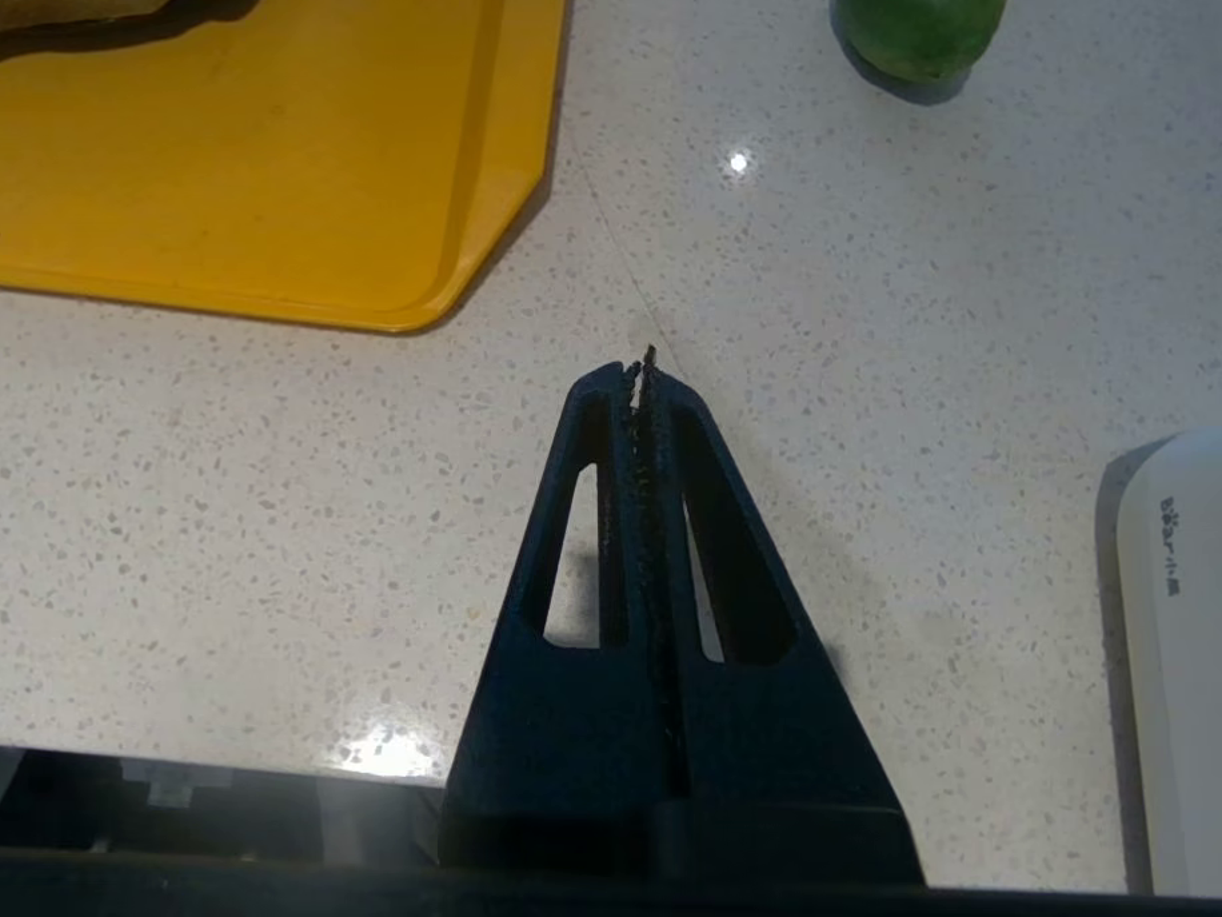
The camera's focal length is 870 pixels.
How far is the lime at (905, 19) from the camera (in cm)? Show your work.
True size ≈ 6.3 cm
Opposite edges: (839, 19), (999, 19)
Size in the image = 999 - 839 = 160 px
Distance = focal length × true size / size in the image = 870 × 6.3 / 160 = 34.3 cm
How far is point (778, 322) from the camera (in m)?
0.356
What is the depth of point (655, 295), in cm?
35.6
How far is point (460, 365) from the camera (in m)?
0.343
